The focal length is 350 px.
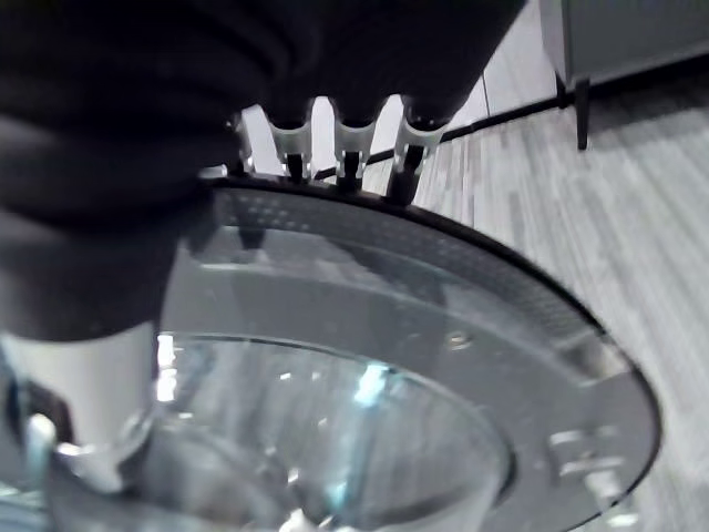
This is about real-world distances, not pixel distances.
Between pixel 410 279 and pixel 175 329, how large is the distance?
9.3cm

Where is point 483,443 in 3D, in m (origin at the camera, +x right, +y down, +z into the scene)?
(0.068, 0.079, 0.174)

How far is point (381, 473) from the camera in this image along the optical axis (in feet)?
0.670

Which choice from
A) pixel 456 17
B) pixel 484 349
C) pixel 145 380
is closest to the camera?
pixel 456 17

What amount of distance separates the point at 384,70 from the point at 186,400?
6.55 inches

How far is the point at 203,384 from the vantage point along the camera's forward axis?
0.171 m

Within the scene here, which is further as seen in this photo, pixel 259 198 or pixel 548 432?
pixel 548 432

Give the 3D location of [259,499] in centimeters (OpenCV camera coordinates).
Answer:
(-4.9, 12.1, 19.7)

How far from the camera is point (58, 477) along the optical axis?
0.437 feet

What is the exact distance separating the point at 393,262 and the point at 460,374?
5.8cm

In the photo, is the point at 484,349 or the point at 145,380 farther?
the point at 484,349

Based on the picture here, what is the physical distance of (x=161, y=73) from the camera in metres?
0.049

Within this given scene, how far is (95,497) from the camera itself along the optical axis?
15.2cm

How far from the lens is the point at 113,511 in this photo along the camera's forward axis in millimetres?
160

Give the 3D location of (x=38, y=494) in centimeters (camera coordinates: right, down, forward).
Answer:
(-13.1, 8.9, 14.5)

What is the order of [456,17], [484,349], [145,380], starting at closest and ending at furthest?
1. [456,17]
2. [145,380]
3. [484,349]

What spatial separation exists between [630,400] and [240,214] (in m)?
0.162

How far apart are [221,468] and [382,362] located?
11.4 centimetres

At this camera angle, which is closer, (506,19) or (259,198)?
(506,19)

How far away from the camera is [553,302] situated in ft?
0.393

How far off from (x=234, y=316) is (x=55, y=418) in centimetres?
6.0

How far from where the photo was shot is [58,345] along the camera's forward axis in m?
0.069

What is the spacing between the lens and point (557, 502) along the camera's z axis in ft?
0.596
